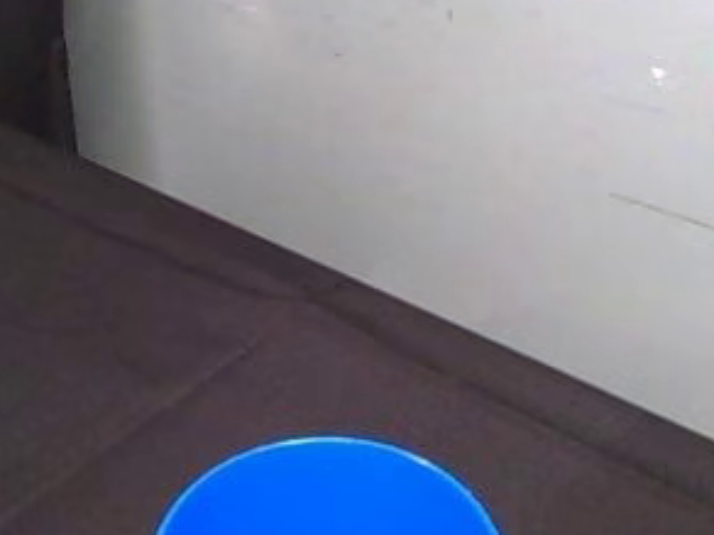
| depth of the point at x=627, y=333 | 71.2 cm |
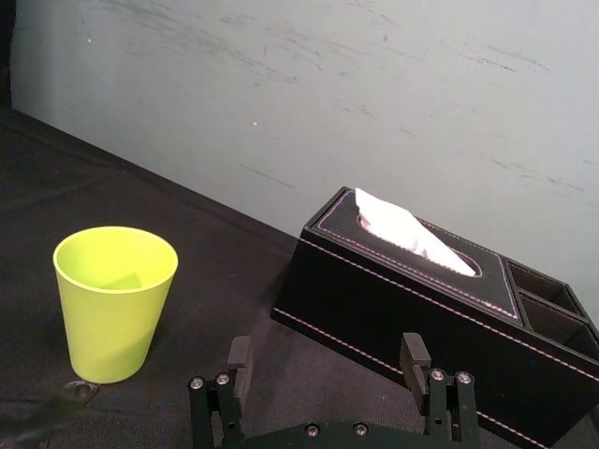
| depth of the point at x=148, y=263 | 23.8 cm |
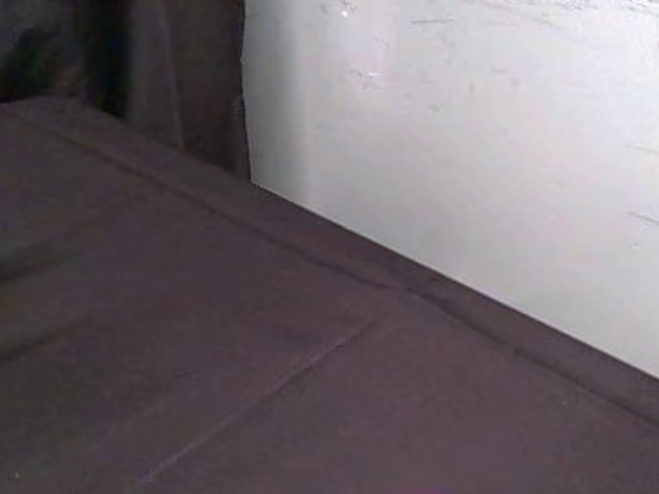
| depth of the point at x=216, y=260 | 52.9 cm |
